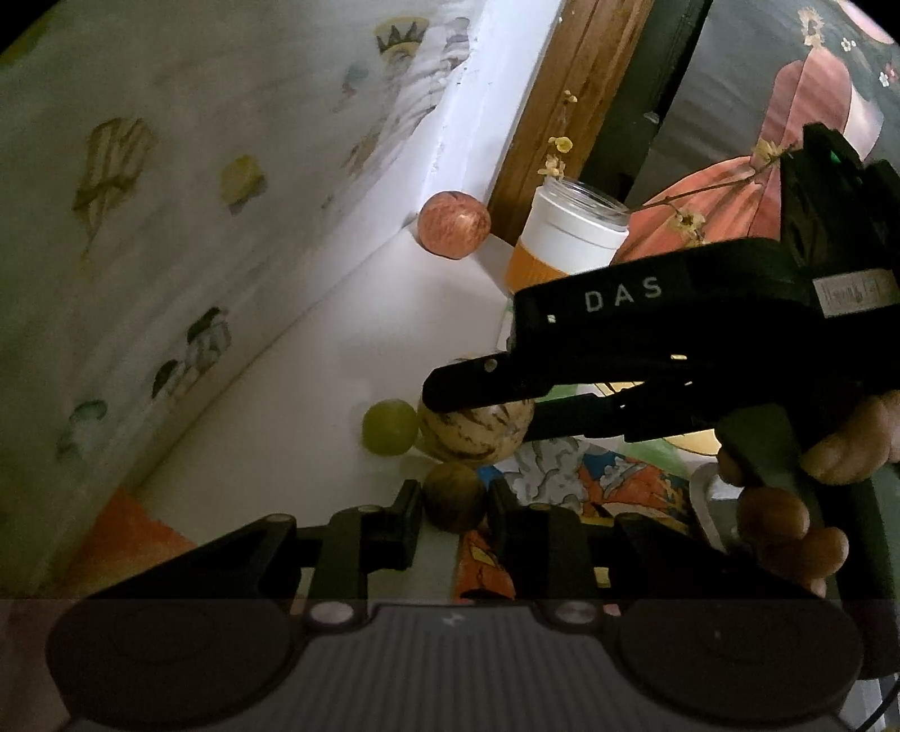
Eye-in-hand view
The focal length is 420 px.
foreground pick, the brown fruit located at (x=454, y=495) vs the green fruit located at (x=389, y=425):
the brown fruit
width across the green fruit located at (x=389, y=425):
25 mm
